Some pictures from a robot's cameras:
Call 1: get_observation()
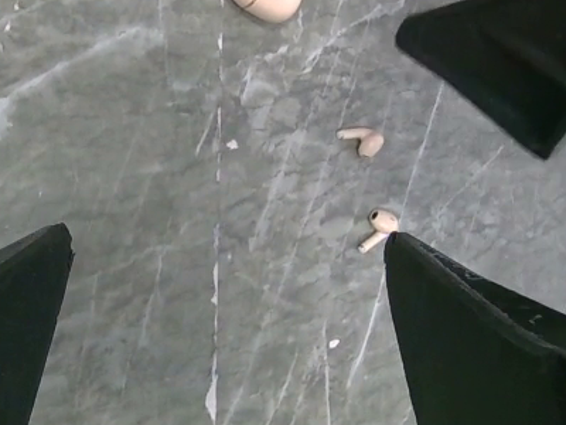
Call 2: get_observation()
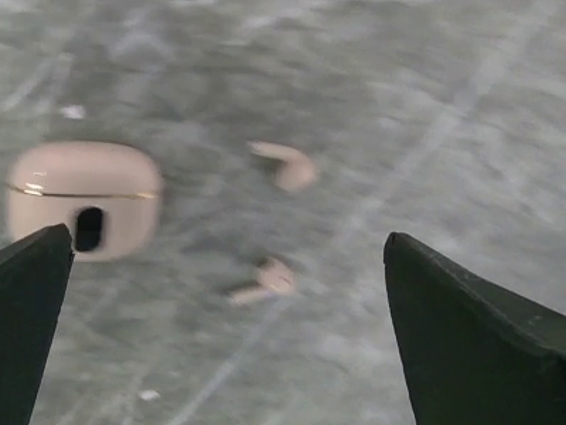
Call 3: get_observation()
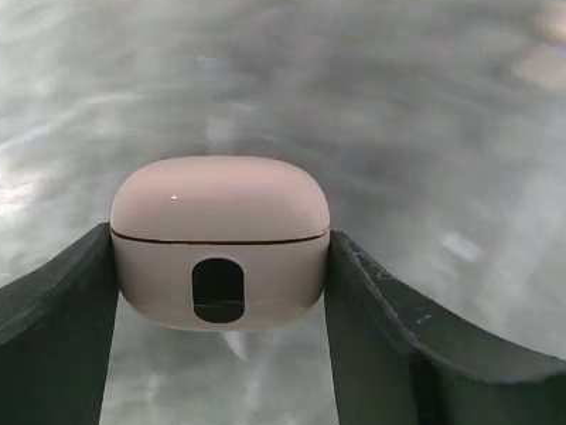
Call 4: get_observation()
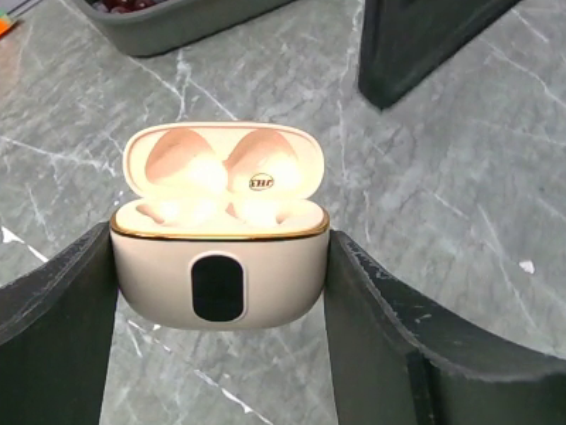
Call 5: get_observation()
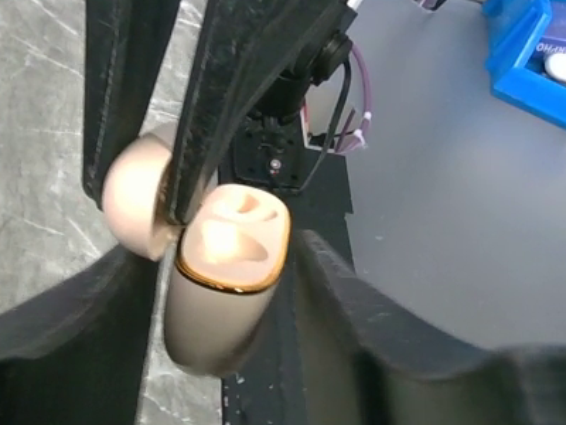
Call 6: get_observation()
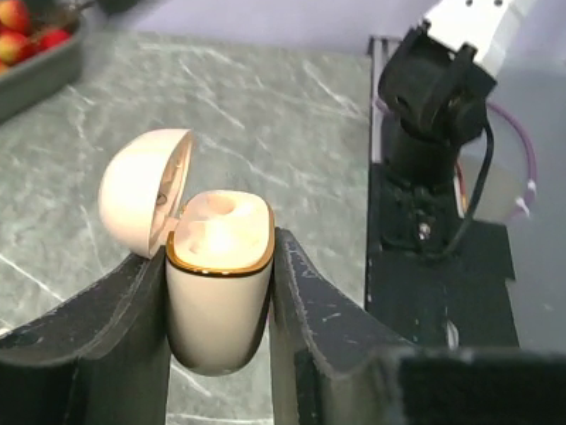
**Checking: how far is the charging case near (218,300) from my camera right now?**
110 millimetres

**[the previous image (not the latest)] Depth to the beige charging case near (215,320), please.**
108 millimetres

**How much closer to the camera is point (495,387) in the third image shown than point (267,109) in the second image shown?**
185 millimetres

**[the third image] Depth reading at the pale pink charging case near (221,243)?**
127 millimetres

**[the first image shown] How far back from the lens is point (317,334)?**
348 millimetres

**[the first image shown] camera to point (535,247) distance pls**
478 millimetres

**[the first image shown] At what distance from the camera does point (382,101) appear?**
367 millimetres

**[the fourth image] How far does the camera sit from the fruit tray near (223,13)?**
551 millimetres

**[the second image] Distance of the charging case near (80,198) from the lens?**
190 millimetres

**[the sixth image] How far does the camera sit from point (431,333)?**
437 millimetres

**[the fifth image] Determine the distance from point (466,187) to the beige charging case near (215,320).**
514 millimetres

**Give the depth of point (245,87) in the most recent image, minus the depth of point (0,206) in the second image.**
468 millimetres

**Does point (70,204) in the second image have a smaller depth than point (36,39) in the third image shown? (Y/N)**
N

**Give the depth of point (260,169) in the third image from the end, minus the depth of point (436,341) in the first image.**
43 millimetres

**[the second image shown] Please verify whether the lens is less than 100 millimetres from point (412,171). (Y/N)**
N

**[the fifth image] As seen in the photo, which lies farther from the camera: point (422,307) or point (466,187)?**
point (466,187)

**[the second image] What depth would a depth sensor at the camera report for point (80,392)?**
250 millimetres

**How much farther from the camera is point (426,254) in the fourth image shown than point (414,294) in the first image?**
256 millimetres

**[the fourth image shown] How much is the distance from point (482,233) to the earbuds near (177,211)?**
299 millimetres

